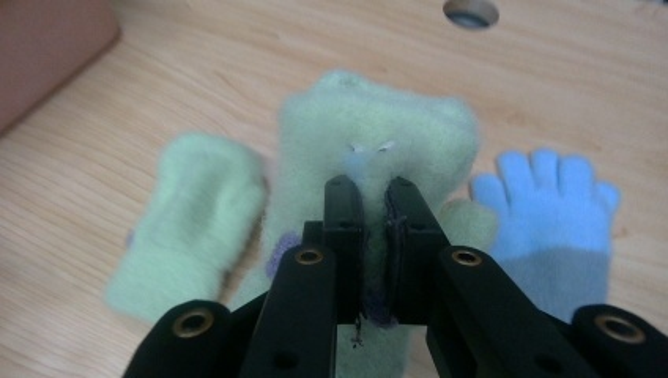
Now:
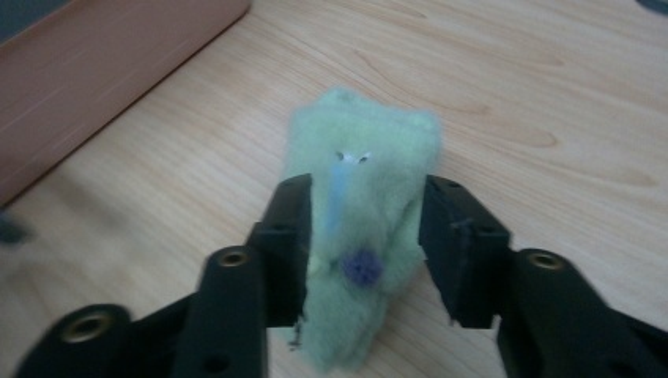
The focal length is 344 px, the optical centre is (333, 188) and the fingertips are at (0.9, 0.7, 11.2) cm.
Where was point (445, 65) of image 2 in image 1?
[292, 79]
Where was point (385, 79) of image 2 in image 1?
[241, 95]
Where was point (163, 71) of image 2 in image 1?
[29, 102]
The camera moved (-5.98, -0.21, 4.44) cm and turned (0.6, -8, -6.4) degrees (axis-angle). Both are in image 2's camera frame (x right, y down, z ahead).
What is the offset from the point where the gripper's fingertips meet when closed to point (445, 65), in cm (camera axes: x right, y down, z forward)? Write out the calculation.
Match in image 1: (292, 79)
Lens distortion: small
Corrected for the turn = (292, 79) rotated by (-0.6, 8, 6.4) degrees = (352, 82)
Parallax in x = 352 - 445 = -93 px
Pixels from centre = 352 - 333 = 19 px
Depth = (focal length * move right - pixels from centre * move ahead) / parallax = (344 * (-5.98) - 19 * 4.44) / (-93) = (-2057.12 - 84.36) / (-93) = -2141.48 / (-93) = 23.0 cm
Right of the camera = (x - centre x) * depth / focal length = (445 - 333) * 23.0 / 344 = 7.5 cm
Down from the camera = (y - centre y) * depth / focal length = (65 - 188) * 23.0 / 344 = -8.2 cm
From the fingertips = (right, down, depth) - fingertips = (7.5, -8.2, 23.0) - (0.9, 0.7, 11.2) = (6.6, -8.9, 11.8) cm
Between the fingers? no
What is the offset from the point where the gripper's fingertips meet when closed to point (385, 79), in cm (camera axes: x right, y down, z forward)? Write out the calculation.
Match in image 1: (241, 95)
Lens distortion: small
Corrected for the turn = (241, 95) rotated by (-0.6, 8, 6.4) degrees = (301, 94)
Parallax in x = 301 - 385 = -84 px
Pixels from centre = 301 - 333 = -32 px
Depth = (focal length * move right - pixels from centre * move ahead) / parallax = (344 * (-5.98) - (-32) * 4.44) / (-84) = (-2057.12 - (-142.08)) / (-84) = -1915.04 / (-84) = 22.8 cm
Right of the camera = (x - centre x) * depth / focal length = (385 - 333) * 22.8 / 344 = 3.4 cm
Down from the camera = (y - centre y) * depth / focal length = (79 - 188) * 22.8 / 344 = -7.2 cm
From the fingertips = (right, down, depth) - fingertips = (3.4, -7.2, 22.8) - (0.9, 0.7, 11.2) = (2.5, -7.9, 11.6) cm
Between the fingers? no
